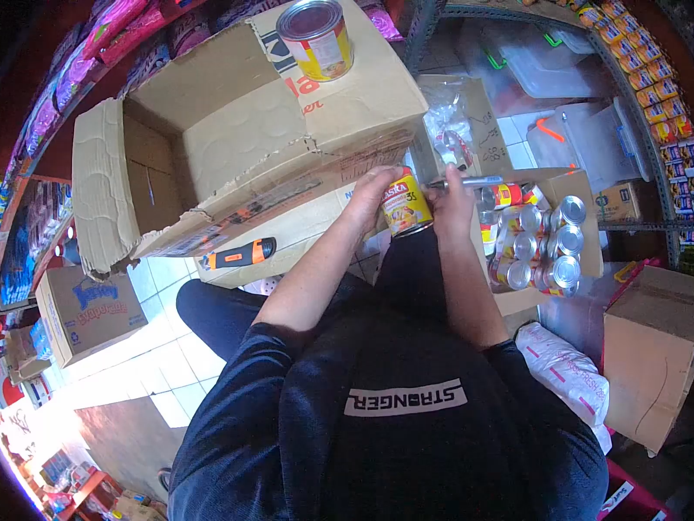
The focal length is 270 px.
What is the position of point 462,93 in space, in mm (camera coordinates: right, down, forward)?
(389, -580, 722)

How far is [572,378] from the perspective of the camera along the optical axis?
1.656 feet

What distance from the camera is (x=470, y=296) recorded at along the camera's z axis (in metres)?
0.351

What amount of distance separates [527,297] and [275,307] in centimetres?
91.5

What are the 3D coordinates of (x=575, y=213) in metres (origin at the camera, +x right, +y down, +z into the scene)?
(0.526, -0.111, 0.441)

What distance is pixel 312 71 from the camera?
0.270 metres

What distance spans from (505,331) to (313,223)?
0.378 meters

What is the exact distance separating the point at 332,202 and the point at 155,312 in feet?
3.090

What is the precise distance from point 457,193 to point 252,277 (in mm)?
416

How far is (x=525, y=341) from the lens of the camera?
30.50 inches

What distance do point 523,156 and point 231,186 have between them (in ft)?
3.485

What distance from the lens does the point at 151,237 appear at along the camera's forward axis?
0.924ft

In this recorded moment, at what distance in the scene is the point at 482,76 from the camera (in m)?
0.713

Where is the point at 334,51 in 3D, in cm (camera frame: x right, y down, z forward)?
(-1.9, -23.5, 23.0)

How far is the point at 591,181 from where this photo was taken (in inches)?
24.02

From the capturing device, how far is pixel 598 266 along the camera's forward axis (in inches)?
18.68

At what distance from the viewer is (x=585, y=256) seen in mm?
519
